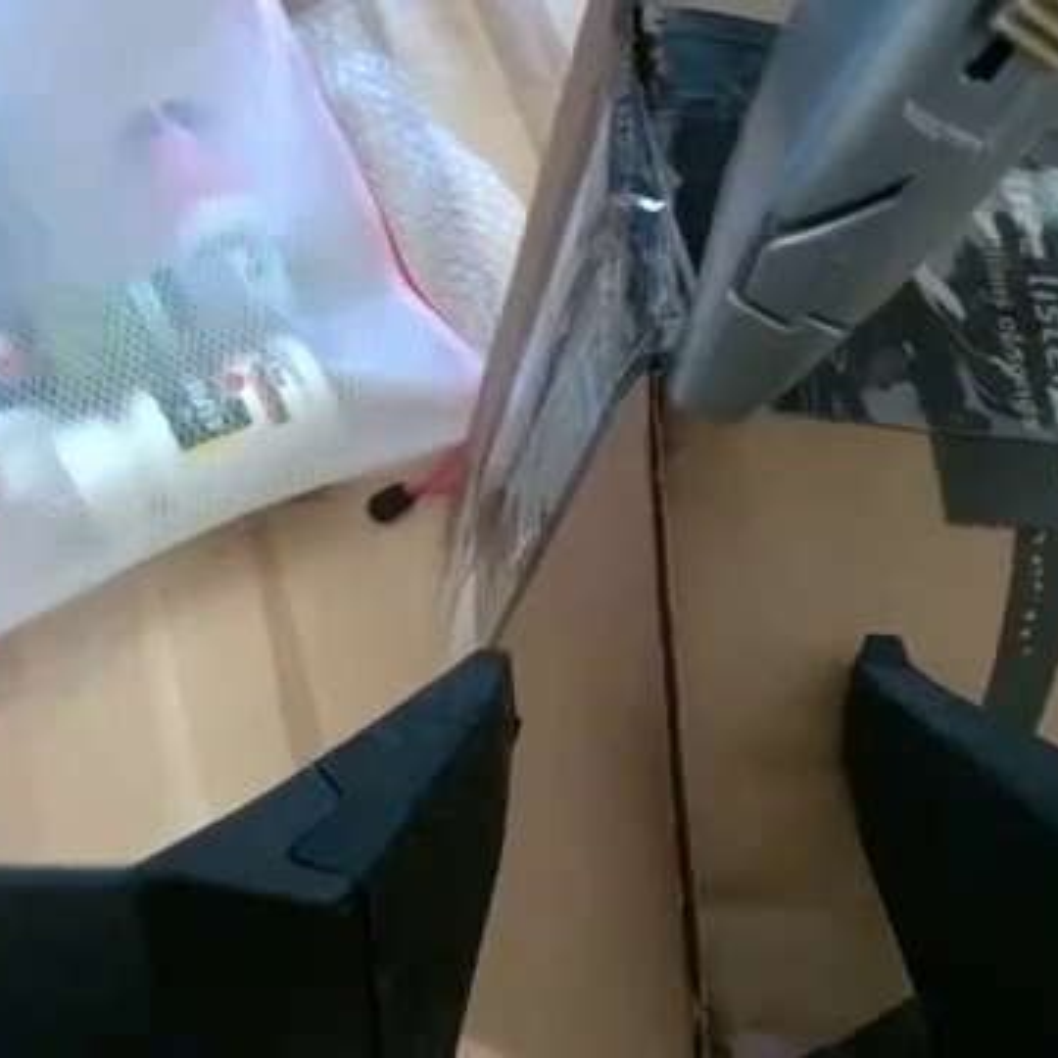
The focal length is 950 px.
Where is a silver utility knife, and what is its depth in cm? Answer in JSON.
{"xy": [915, 86], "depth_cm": 8.2}
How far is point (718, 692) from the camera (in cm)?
10.5
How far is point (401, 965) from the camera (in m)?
0.065
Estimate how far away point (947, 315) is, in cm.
13.5
